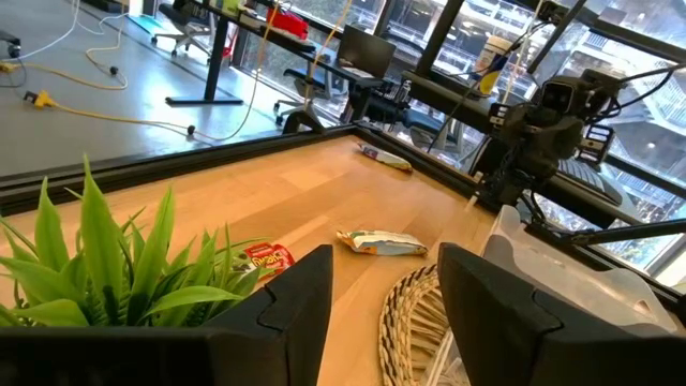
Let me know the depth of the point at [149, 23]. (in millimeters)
about 4023 mm
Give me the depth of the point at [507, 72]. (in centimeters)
about 128.1 cm
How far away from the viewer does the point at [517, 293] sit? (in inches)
about 2.7 in
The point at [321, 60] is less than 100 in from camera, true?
yep
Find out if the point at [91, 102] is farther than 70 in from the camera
yep
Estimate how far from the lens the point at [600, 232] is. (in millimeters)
about 657 mm
